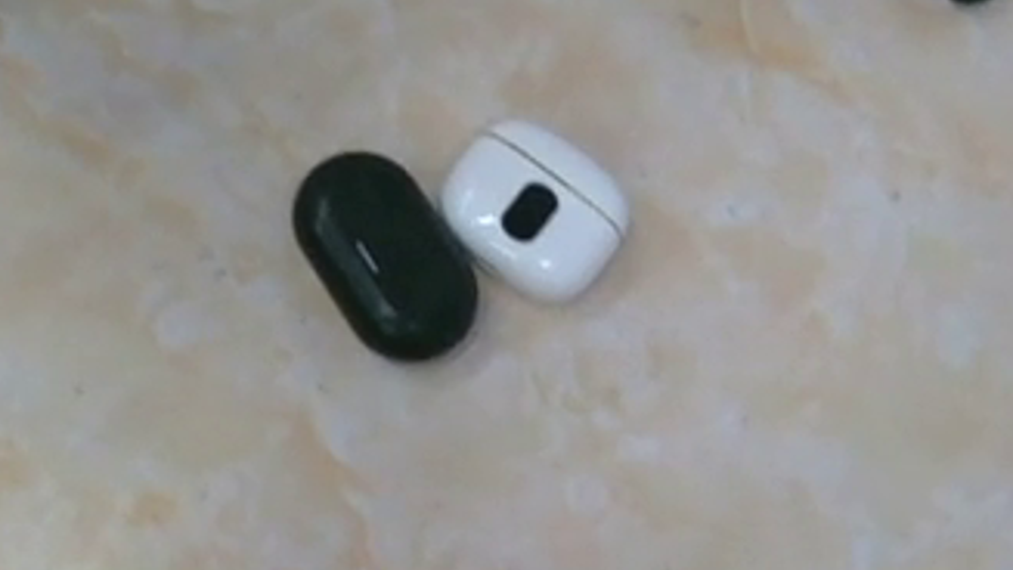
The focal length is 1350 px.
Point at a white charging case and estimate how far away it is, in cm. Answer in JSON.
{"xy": [531, 199], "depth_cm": 39.2}
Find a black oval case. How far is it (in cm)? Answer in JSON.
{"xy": [376, 240], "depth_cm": 38.6}
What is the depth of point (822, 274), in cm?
42.3
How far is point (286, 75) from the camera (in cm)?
41.7
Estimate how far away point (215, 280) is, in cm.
40.3
